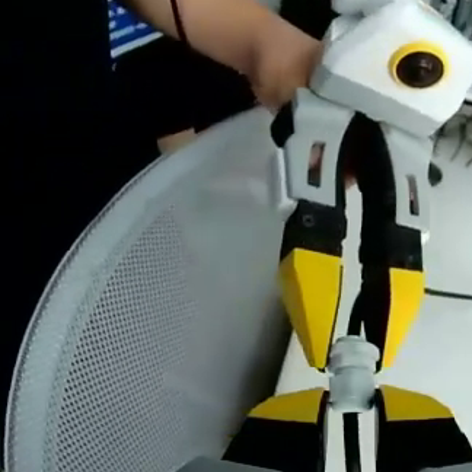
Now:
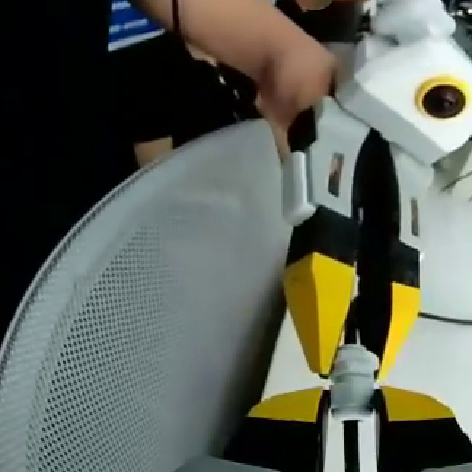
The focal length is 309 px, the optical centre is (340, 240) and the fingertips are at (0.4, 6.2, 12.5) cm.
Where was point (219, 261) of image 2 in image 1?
[236, 246]
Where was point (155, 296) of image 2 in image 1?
[172, 284]
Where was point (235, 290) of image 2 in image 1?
[254, 274]
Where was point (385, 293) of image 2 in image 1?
[384, 280]
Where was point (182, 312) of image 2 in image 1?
[200, 298]
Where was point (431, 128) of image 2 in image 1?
[413, 99]
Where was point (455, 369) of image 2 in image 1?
out of view
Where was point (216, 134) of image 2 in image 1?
[223, 124]
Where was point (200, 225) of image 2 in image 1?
[217, 210]
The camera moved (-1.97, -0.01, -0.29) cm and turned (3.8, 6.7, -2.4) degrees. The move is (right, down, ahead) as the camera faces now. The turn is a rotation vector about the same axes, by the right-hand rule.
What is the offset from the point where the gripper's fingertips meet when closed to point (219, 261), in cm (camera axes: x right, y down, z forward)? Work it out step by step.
Match in image 1: (236, 246)
Lens distortion: too large to triangulate
Estimated depth ~ 27.7 cm
Right of the camera ~ -11.5 cm
Down from the camera ~ 2.0 cm
From the fingertips = (right, down, depth) - fingertips = (-11.5, 2.0, 27.7) - (0.4, 6.2, 12.5) = (-11.9, -4.2, 15.2) cm
Between the fingers? no
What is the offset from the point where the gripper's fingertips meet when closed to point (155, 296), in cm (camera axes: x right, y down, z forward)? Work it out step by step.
Match in image 1: (172, 284)
Lens distortion: too large to triangulate
Estimated depth ~ 20.6 cm
Right of the camera ~ -14.4 cm
Down from the camera ~ 4.3 cm
From the fingertips = (right, down, depth) - fingertips = (-14.4, 4.3, 20.6) - (0.4, 6.2, 12.5) = (-14.8, -1.9, 8.1) cm
Between the fingers? no
